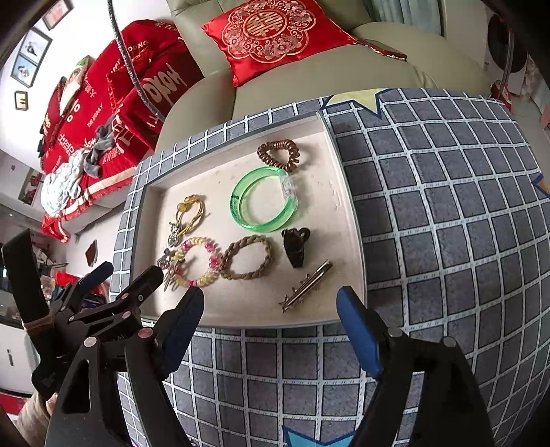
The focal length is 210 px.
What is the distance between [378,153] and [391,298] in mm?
149

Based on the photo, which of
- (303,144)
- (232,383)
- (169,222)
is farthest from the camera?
(169,222)

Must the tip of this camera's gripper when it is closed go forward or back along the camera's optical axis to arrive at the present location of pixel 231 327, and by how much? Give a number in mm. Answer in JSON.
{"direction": "forward", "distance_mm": 49}

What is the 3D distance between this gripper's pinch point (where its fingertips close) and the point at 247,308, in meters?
0.085

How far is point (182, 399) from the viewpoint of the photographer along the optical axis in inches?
7.97

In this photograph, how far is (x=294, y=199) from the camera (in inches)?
7.98

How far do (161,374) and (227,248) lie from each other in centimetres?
17.6

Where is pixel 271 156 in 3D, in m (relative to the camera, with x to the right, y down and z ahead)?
(0.002, -0.097, 0.246)

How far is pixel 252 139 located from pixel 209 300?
19.5 centimetres

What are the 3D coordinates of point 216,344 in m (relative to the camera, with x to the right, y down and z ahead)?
(-0.059, 0.120, 0.207)

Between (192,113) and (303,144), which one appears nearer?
(303,144)

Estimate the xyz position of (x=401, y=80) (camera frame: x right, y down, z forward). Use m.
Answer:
(0.278, -0.327, 0.289)

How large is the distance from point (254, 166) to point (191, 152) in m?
0.152

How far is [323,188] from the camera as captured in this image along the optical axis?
0.681 feet

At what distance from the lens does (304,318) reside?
7.01 inches

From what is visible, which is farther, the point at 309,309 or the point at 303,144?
the point at 303,144

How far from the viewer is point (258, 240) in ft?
0.705

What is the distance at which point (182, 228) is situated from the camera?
0.267 metres

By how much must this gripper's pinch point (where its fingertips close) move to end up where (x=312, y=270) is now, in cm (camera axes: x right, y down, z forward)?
(3.8, -0.5, 5.9)

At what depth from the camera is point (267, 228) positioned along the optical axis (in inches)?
8.27

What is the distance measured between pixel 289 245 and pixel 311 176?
83 millimetres

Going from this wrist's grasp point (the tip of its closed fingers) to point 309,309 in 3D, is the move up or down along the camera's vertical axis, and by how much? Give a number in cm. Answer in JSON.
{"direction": "down", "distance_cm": 3.0}

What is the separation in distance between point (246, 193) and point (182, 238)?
0.346 ft

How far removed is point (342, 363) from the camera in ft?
0.505

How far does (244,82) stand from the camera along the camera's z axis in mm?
526

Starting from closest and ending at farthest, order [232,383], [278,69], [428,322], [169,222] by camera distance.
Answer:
1. [428,322]
2. [232,383]
3. [169,222]
4. [278,69]

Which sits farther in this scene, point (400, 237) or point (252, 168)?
point (252, 168)
